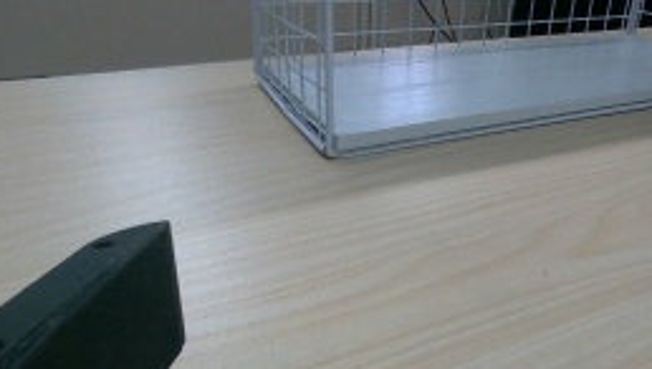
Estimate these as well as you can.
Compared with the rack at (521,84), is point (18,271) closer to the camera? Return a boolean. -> True
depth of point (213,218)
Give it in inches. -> I'd say 10.2 inches.
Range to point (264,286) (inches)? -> Somewhere near 8.4 inches.
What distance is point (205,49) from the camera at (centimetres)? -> It's roughly 160.2 centimetres from the lens.
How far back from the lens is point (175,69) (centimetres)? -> 46.3 centimetres.
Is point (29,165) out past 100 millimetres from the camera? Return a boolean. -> True
